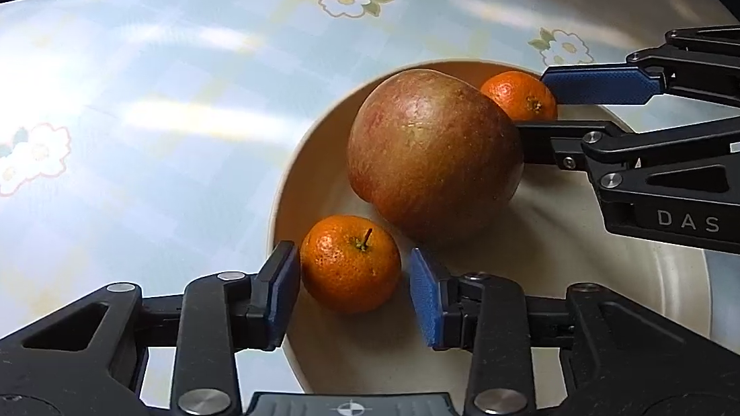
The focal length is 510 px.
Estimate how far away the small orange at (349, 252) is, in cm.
17.5
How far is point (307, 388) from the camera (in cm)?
14.1
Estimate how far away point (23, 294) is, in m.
0.16
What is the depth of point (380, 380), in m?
0.16
